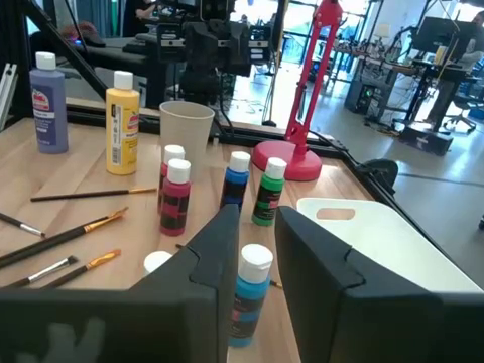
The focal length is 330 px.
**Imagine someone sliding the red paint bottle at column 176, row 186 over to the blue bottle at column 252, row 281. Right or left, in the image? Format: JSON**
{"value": "right"}

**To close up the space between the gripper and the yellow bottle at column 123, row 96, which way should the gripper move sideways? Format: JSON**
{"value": "left"}

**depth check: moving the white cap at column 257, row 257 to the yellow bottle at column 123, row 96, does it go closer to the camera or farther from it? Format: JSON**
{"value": "farther"}

